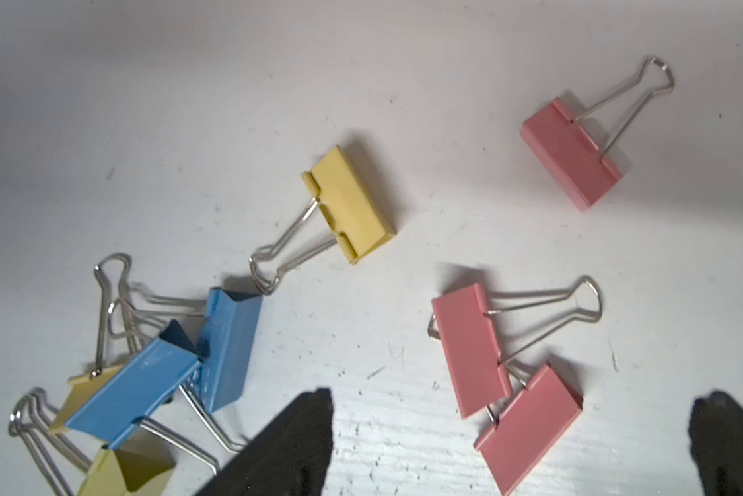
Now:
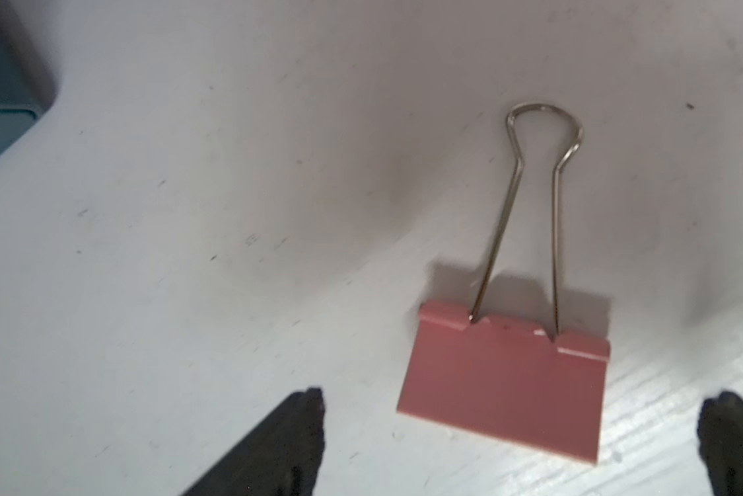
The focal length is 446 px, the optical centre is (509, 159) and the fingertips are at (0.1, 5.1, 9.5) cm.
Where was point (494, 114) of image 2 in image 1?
[641, 54]
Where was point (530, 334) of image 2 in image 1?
[592, 145]
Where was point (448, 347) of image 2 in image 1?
[554, 123]
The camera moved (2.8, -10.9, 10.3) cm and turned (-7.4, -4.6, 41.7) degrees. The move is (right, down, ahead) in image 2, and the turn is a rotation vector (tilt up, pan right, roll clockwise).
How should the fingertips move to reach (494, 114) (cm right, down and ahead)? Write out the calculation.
Match in image 1: (641, 54)
Lens distortion: small
With the camera's turn undone = (641, 54) rotated by (7.4, 4.6, -41.7) degrees = (553, -87)
Disparity in y = -87 − 114 = -201 px
Pixels from centre = -87 − 159 = -246 px
Depth = (focal length × move down − pixels from centre × move ahead) / disparity = (446 × (-10.9) − (-246) × 10.3) / (-201) = (-4861.4 − (-2533.8)) / (-201) = -2327.6 / (-201) = 11.6 cm
Right of the camera = (x − centre x) × depth / focal length = (494 − 509) × 11.6 / 446 = -0.4 cm
Down from the camera = (y − centre y) × depth / focal length = (114 − 159) × 11.6 / 446 = -1.2 cm
From the fingertips = (right, down, depth) − fingertips = (-0.4, -1.2, 11.6) − (0.1, 5.1, 9.5) = (-0.5, -6.3, 2.1) cm
Would closing now pinch that exact spot? no
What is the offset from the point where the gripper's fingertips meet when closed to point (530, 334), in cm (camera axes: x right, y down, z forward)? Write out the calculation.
Match in image 1: (592, 145)
Lens distortion: small
With the camera's turn undone = (592, 145) rotated by (7.4, 4.6, -41.7) degrees = (576, 24)
Disparity in y = 24 − 334 = -310 px
Pixels from centre = 24 − 159 = -135 px
Depth = (focal length × move down − pixels from centre × move ahead) / disparity = (446 × (-10.9) − (-135) × 10.3) / (-310) = (-4861.4 − (-1390.5)) / (-310) = -3470.9 / (-310) = 11.2 cm
Right of the camera ≈ 0.5 cm
Down from the camera ≈ 4.1 cm
From the fingertips = (right, down, depth) − fingertips = (0.5, 4.1, 11.2) − (0.1, 5.1, 9.5) = (0.4, -1.0, 1.7) cm
Would closing now pinch that exact spot? no
